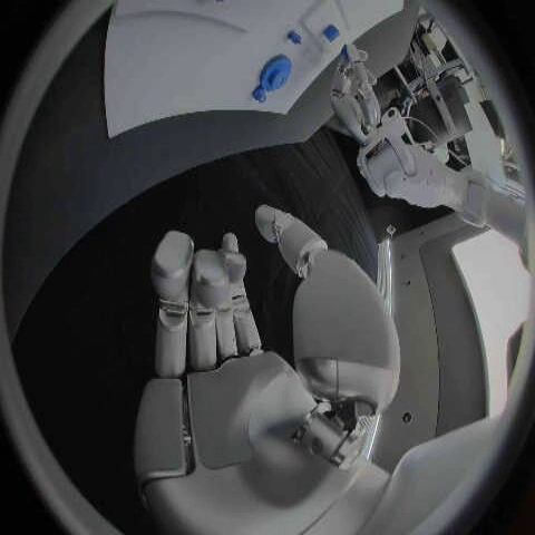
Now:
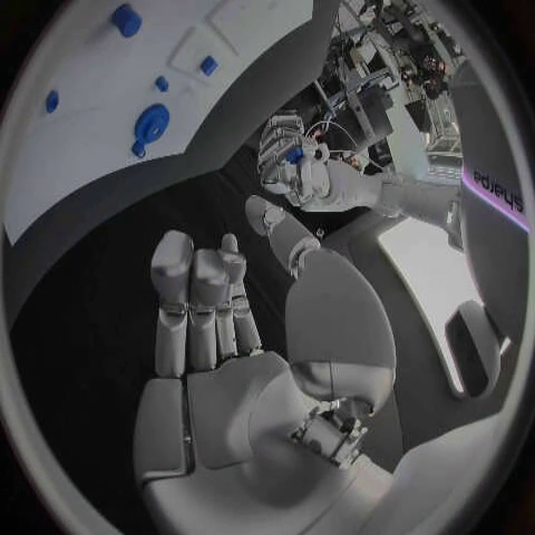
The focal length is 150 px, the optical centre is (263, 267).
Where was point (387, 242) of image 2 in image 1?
[460, 253]
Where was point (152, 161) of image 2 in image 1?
[262, 113]
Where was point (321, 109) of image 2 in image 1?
[400, 94]
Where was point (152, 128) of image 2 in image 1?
[277, 77]
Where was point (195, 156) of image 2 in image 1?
[291, 122]
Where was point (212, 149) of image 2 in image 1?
[305, 119]
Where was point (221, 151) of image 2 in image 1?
[310, 123]
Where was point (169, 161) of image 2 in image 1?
[273, 119]
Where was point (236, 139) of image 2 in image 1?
[325, 114]
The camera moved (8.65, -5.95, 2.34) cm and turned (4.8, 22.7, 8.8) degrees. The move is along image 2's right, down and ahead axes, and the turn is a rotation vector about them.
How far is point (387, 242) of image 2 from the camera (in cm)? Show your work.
In image 1: (460, 253)
Lens distortion: too large to triangulate
Estimated depth ≈ 179.9 cm
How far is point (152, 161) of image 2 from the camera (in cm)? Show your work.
In image 1: (262, 113)
Lens distortion: too large to triangulate
Estimated depth ≈ 23.8 cm
